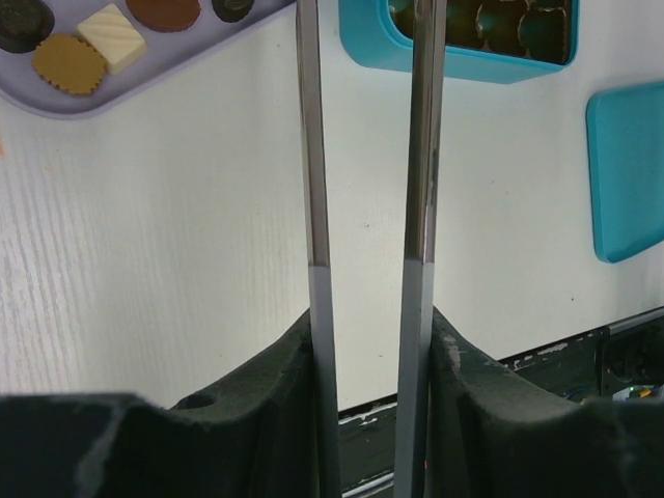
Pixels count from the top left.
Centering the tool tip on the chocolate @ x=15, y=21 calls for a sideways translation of 16.9 centimetres left.
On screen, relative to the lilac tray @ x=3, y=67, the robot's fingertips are lower.
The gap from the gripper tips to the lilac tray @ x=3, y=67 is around 22.6 centimetres.
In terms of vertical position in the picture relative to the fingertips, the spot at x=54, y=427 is further down.
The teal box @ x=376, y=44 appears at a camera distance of 29.0 centimetres.
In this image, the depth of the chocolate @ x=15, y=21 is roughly 21.0 centimetres.
